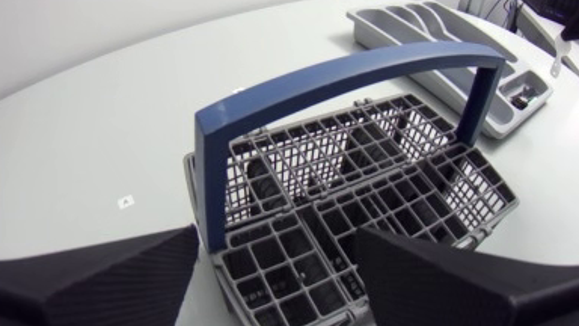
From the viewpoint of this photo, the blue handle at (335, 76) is 14 cm away.
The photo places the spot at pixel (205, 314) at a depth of 27 cm.
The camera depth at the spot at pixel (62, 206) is 33 cm.
